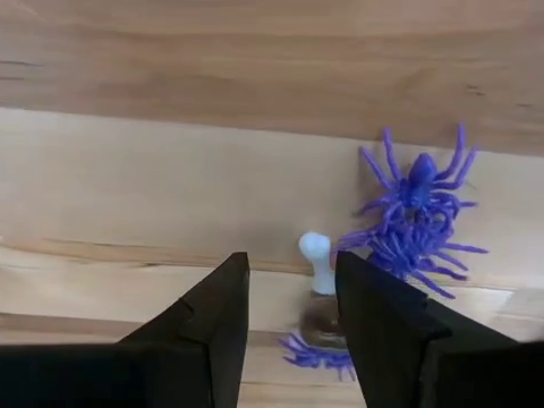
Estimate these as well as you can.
Looking through the gripper camera, what's the vertical distance between the gripper's aim line and the purple spider near (413, 198), in cm? Don't use digits. Answer: up by two centimetres
Is the separation between the little white plastic bone near (315, 244) and the tool tip below 2 centimetres? Return a boolean. Answer: true
Sideways move to line up with the purple spider near (413, 198), please. Use cm. Don't use digits. Answer: right by three centimetres
